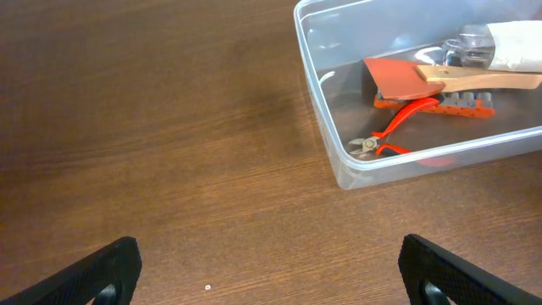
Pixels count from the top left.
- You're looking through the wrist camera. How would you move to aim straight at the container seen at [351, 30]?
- 8.6 centimeters right and 6.1 centimeters up to line up with the container seen at [351, 30].
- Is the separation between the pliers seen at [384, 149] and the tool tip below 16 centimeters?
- No.
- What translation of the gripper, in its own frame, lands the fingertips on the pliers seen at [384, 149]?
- In the tool frame, the offset from the fingertips to the pliers seen at [384, 149] is 11.9 centimeters right, 5.3 centimeters down and 19.4 centimeters forward.
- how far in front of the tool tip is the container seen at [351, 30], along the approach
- 25.9 centimeters ahead.
